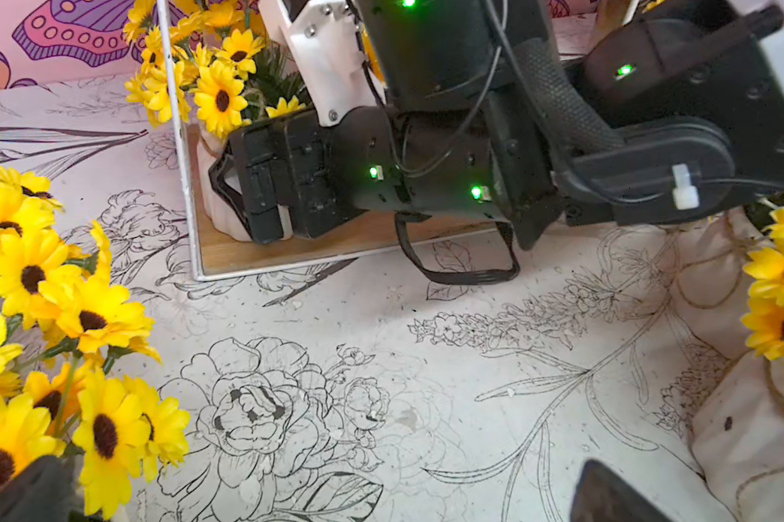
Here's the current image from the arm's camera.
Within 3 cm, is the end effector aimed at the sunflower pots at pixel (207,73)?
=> no
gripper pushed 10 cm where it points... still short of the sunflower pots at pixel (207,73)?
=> yes
